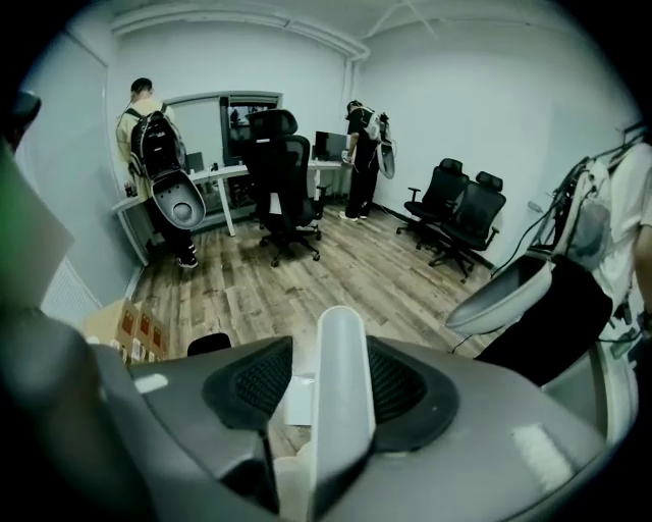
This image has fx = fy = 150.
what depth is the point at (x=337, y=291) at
119.3 centimetres
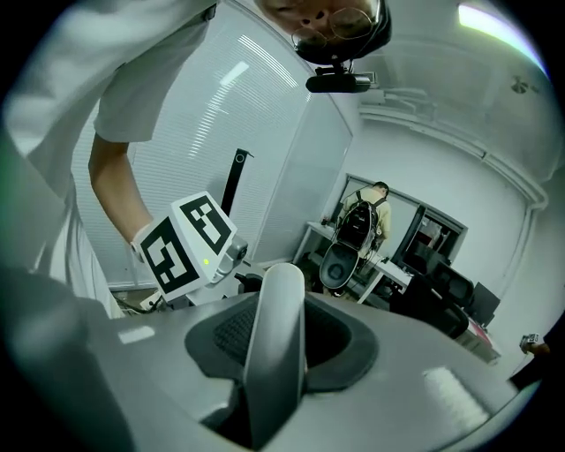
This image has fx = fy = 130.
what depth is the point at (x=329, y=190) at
214.1 centimetres
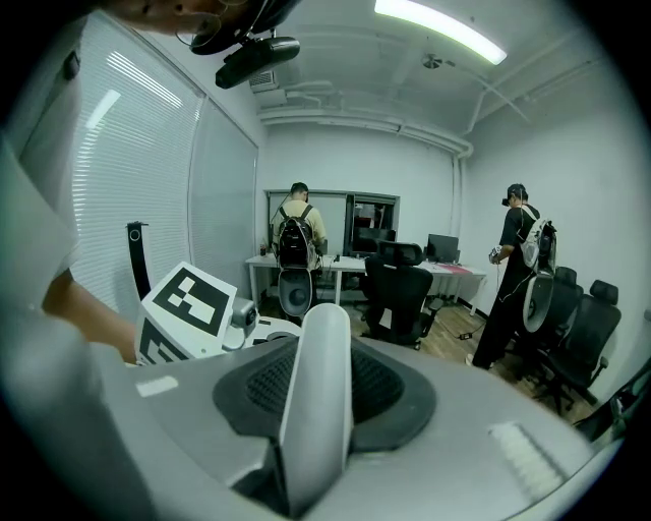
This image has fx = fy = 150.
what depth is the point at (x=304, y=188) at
144.3 centimetres
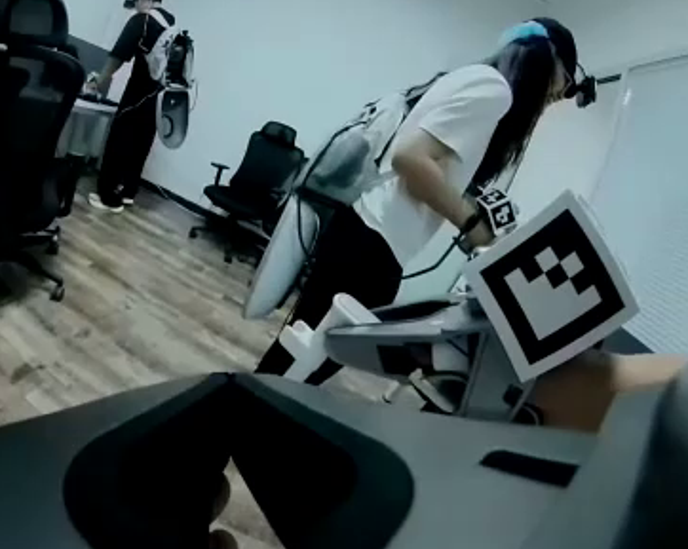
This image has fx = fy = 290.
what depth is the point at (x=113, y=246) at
138.1 centimetres
